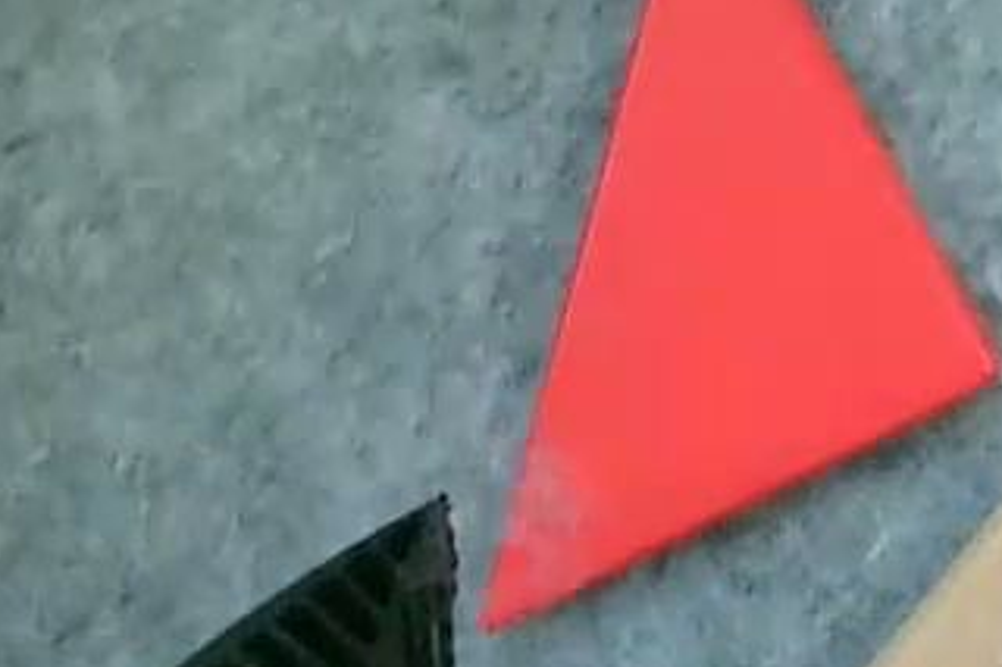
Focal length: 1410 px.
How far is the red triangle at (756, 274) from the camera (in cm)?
15.3
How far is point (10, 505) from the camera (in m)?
0.200
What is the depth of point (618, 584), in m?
0.174
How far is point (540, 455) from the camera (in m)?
0.167
